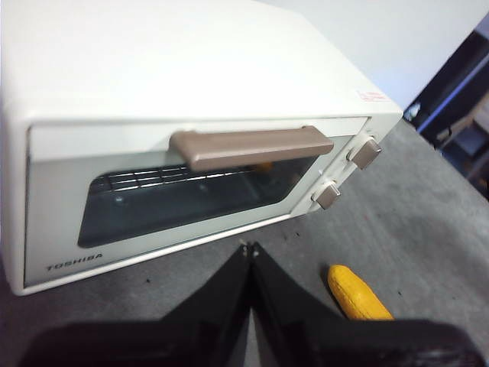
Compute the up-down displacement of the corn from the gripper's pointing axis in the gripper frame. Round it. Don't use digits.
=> nineteen centimetres down
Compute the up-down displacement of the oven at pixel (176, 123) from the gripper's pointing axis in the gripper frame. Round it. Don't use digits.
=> three centimetres up
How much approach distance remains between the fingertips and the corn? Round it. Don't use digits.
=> twenty-two centimetres
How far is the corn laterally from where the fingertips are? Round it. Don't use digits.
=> thirteen centimetres to the right
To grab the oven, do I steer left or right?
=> left
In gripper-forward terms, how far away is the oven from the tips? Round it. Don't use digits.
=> nine centimetres
